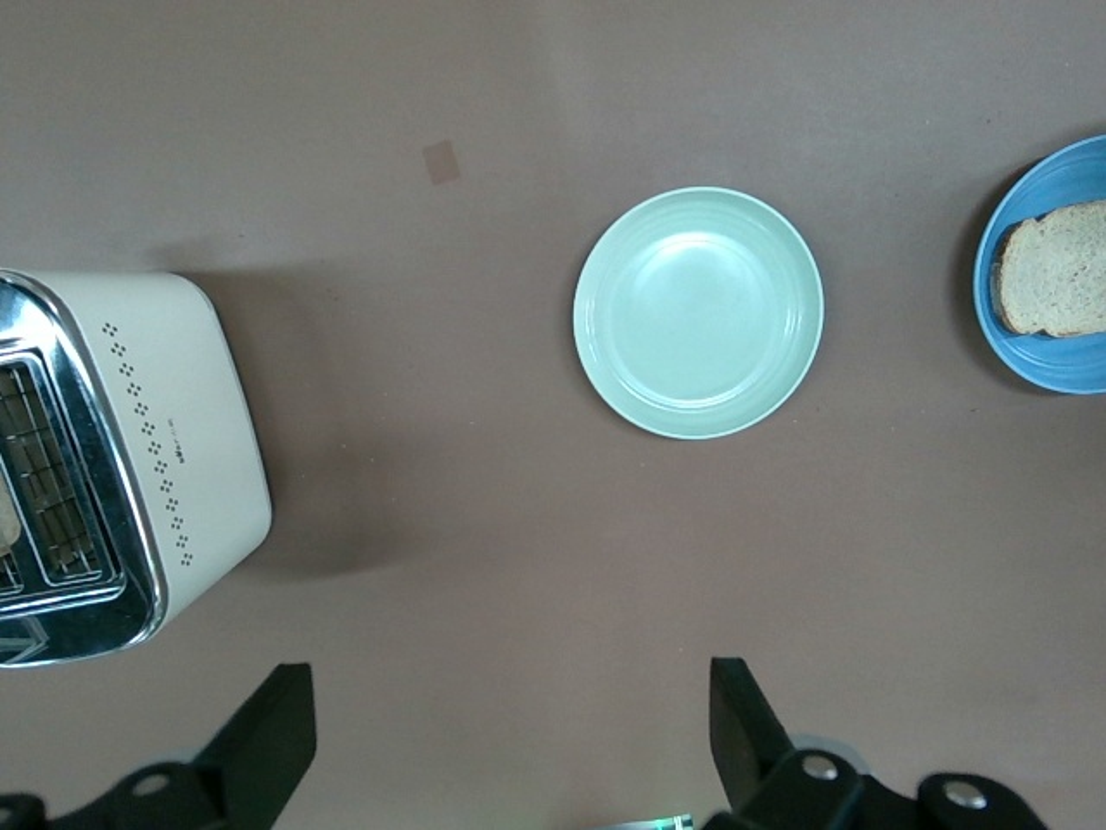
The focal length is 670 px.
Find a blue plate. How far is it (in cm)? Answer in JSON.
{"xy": [1061, 363], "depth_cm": 54.3}
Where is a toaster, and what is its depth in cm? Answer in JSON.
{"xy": [135, 493], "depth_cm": 41.2}
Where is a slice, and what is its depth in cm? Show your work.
Location: (1049, 268)
Edges: (1049, 213), (1049, 334)
Apparent size = 334 − 213 = 121 px
True size ≈ 9.5 cm
Distance = focal length × true size / apparent size = 670 × 9.5 / 121 = 52.6 cm
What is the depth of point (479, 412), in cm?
57.5
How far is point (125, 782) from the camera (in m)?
0.105
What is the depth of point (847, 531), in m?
0.591
